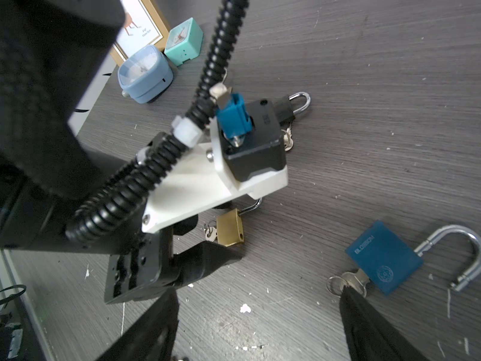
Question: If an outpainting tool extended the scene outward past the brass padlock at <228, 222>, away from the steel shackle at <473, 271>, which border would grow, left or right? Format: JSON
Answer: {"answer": "left"}

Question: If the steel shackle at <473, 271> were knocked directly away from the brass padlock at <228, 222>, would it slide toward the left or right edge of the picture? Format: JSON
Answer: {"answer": "right"}

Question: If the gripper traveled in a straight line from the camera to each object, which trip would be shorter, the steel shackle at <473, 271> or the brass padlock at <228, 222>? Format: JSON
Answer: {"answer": "the steel shackle"}

